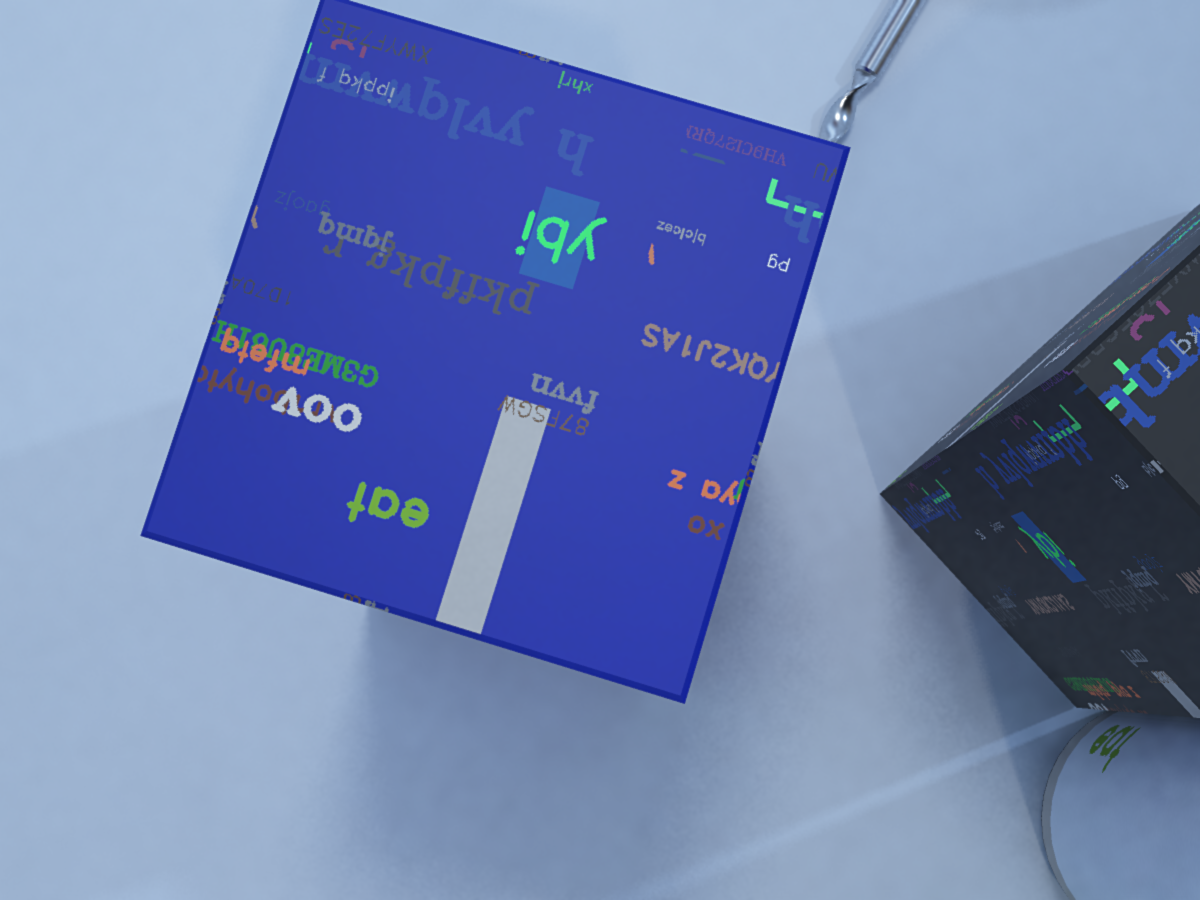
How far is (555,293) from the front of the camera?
0.710 ft

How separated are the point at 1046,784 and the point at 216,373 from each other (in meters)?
0.25

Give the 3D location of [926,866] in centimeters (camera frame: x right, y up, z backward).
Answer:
(7.1, -9.1, -40.1)

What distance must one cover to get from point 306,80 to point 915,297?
22.3 cm

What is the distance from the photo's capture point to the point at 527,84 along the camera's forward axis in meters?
0.22

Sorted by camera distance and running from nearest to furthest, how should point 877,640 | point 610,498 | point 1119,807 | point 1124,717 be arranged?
point 610,498, point 1119,807, point 1124,717, point 877,640

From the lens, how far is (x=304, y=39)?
16.72 inches

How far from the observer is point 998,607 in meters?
0.39

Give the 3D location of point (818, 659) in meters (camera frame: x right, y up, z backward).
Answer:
(0.048, -0.046, -0.406)

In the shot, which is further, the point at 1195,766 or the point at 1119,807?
the point at 1119,807

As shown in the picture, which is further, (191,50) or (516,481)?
(191,50)

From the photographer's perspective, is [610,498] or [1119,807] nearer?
[610,498]

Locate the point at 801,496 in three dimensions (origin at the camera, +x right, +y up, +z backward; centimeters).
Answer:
(4.5, -1.0, -41.1)

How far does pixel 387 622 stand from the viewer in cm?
40.8

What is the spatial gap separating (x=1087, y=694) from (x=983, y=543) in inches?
1.93

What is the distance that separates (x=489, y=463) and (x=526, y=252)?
0.084ft

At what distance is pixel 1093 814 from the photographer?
355mm

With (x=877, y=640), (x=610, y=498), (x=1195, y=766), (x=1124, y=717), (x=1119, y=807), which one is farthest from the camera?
(x=877, y=640)

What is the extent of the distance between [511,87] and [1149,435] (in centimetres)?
9.4

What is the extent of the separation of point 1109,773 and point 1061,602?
3.9cm

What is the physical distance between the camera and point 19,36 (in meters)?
0.42

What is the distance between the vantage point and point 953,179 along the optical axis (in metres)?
0.42

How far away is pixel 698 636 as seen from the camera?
0.694 feet
